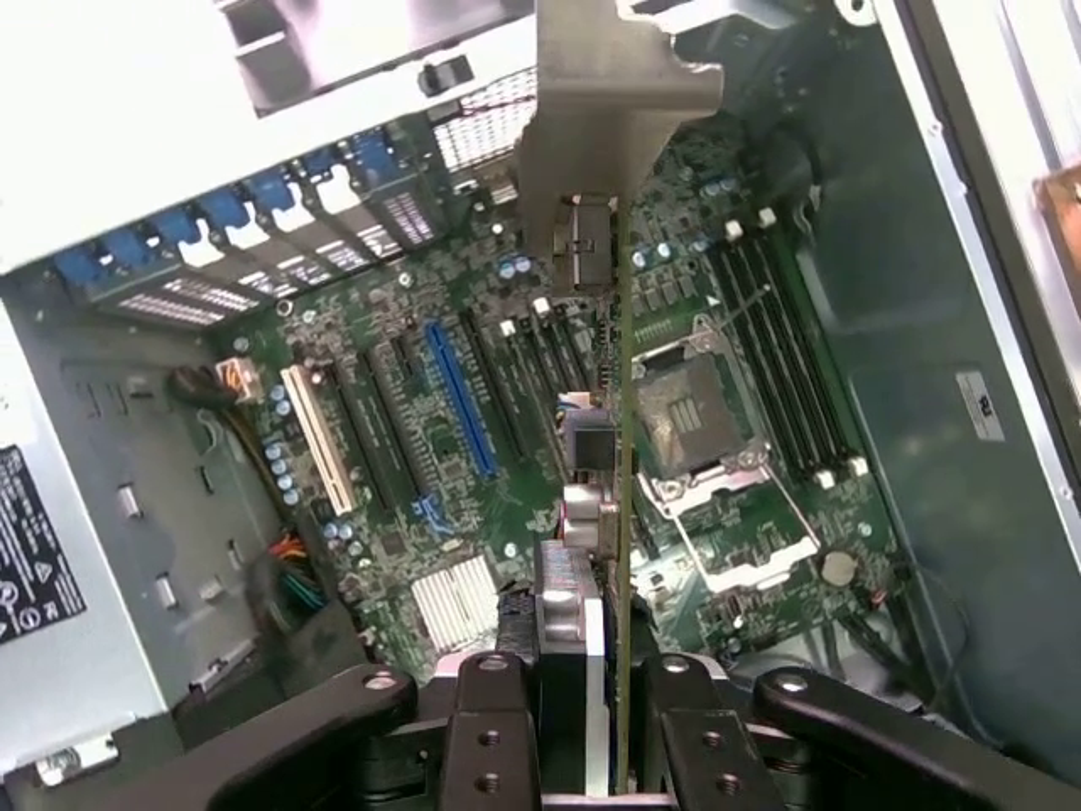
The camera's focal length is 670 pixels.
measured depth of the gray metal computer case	25.7 centimeters
